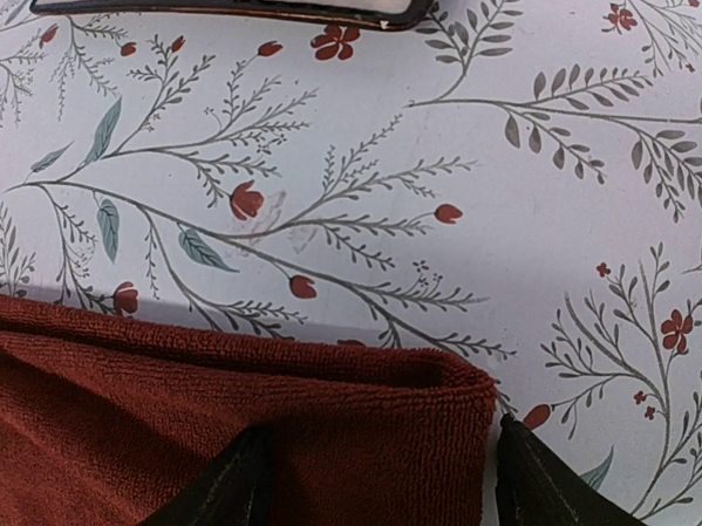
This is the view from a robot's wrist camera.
Does the red towel @ x=118, y=408 lie left or right of the jaws?
left
